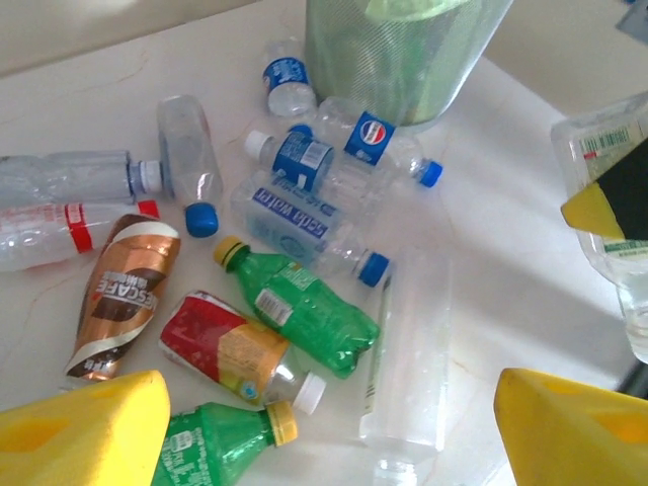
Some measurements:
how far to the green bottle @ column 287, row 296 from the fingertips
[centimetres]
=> 23.3
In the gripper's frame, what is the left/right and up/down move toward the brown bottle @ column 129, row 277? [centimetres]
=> left: 15.8 / down: 9.0
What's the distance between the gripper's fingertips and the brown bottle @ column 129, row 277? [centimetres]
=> 27.1
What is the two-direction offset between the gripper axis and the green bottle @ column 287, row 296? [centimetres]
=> left: 3.4 / down: 10.8
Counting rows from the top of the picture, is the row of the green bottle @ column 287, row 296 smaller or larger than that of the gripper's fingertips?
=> smaller
